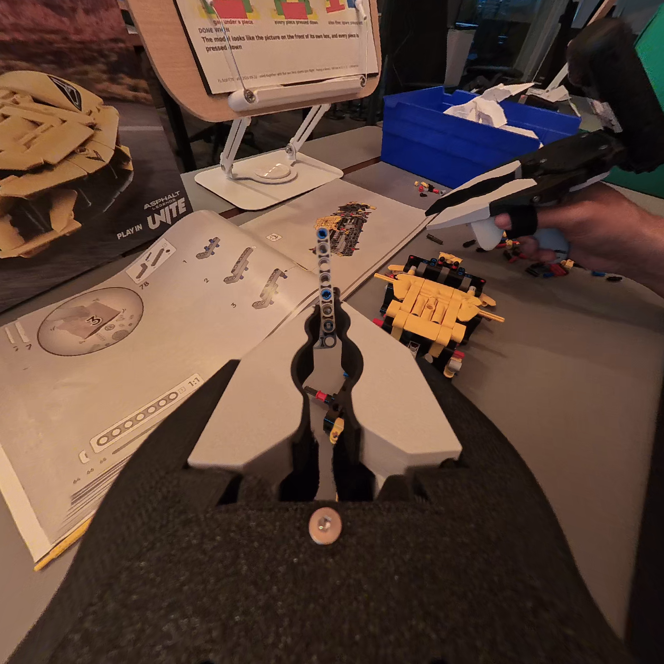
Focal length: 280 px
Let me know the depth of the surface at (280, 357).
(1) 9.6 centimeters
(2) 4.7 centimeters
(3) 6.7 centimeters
(1) 9.6 centimeters
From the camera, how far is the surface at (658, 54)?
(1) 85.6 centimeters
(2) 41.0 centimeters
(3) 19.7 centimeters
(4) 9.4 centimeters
(1) 85.6 centimeters
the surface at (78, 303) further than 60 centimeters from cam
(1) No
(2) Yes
(1) No
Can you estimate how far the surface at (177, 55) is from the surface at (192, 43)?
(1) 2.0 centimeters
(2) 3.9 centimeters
(1) 2.0 centimeters
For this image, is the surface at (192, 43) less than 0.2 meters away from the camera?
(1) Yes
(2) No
(2) No
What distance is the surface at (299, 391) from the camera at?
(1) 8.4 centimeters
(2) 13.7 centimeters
(1) 8.4 centimeters
